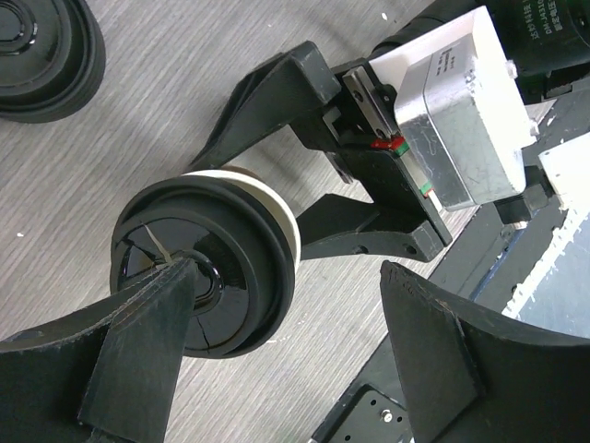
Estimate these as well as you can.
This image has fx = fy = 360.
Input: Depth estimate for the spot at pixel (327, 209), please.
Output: Around 238 millimetres.
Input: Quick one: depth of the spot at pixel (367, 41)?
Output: 285 millimetres from the camera.
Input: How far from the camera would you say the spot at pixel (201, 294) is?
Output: The camera is 159 millimetres from the spot at pixel (201, 294).
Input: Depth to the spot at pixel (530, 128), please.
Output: About 110 millimetres.
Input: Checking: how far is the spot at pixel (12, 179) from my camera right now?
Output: Somewhere near 223 millimetres.
